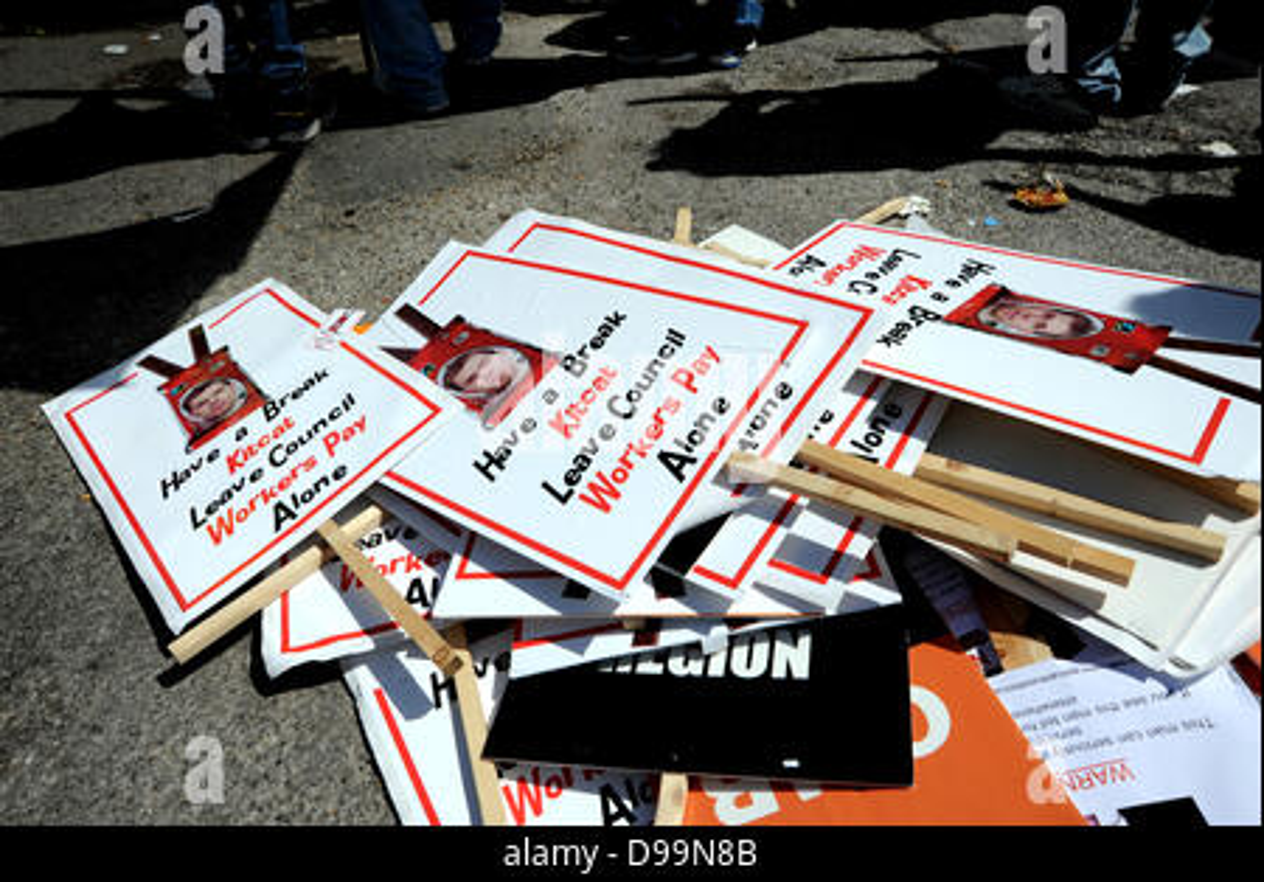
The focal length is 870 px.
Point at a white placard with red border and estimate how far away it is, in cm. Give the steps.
Position in the image: (591, 403)
Endpoints: (389, 476), (872, 330)
Size in pixels = √((872 - 389)² + (476 - 330)²) = 505 px
Actual size ≈ 58.7 cm
Depth = focal length · actual size / size in pixels = 870 · 58.7 / 505 = 101.1 cm
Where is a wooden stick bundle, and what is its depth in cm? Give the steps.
Position in the image: (970, 512)
Endpoints: (799, 450), (1130, 574)
Size in pixels = √((1130 - 799)² + (574 - 450)²) = 353 px
Actual size ≈ 34.6 cm
Depth = focal length · actual size / size in pixels = 870 · 34.6 / 353 = 85.3 cm
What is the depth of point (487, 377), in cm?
109.2
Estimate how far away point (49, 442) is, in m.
1.249
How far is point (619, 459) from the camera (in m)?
0.951
